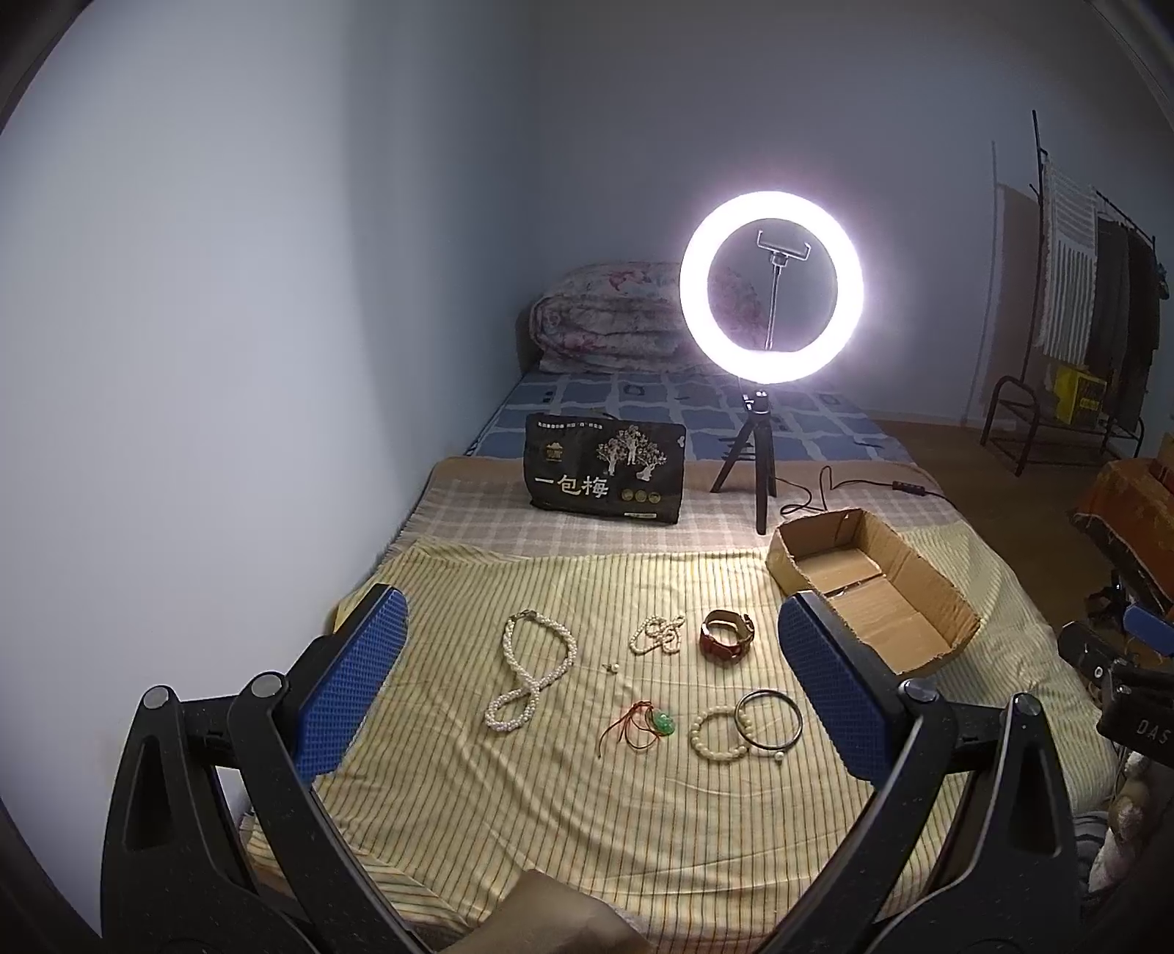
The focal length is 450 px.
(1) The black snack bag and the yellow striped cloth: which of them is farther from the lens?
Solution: the black snack bag
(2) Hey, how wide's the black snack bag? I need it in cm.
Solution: 14.2 centimeters
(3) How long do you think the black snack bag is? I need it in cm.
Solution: 23.5 centimeters
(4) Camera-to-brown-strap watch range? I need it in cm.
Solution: 42.9 centimeters
